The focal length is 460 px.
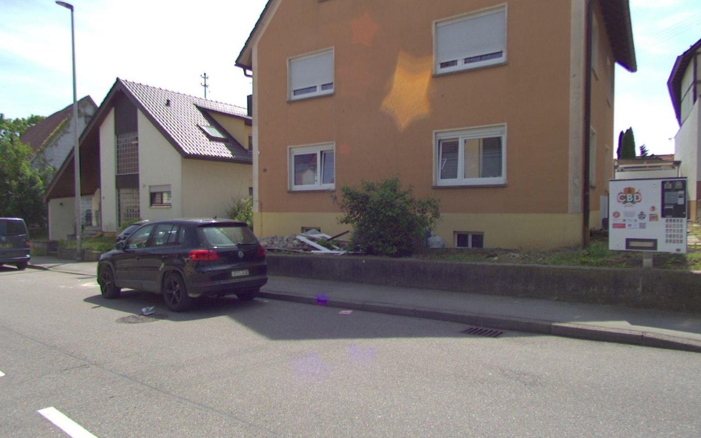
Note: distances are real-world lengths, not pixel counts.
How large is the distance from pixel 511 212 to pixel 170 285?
7.75 m

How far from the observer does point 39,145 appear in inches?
1352

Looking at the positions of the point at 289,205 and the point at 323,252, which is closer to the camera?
the point at 323,252

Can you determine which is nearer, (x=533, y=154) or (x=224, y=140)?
(x=533, y=154)

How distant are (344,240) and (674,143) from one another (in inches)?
679

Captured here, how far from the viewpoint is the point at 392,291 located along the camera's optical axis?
8.93 meters

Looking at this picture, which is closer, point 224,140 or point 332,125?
point 332,125

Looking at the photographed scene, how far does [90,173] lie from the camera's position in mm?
26948

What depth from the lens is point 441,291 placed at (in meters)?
8.65

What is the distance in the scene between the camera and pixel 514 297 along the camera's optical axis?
7.78 metres

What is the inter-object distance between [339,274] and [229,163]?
44.2ft

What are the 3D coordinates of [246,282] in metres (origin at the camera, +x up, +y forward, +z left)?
(-1.09, 8.05, 1.84)

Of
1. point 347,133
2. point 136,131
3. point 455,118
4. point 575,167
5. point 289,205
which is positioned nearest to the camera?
point 575,167

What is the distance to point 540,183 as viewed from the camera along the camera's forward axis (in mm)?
10761

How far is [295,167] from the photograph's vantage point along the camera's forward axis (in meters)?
14.9

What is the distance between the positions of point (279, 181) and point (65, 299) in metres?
7.21

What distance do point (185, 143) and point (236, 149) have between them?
3.25m

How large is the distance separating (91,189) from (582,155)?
2793 centimetres

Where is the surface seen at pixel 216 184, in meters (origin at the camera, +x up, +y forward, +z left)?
(1.61, 21.89, 6.47)

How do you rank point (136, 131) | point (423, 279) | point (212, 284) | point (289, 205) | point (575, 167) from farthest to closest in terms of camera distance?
point (136, 131) → point (289, 205) → point (575, 167) → point (423, 279) → point (212, 284)

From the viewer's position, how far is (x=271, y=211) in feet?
50.0

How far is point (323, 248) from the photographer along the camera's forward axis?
1180cm

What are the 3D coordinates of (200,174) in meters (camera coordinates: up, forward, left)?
(2.02, 21.08, 6.97)
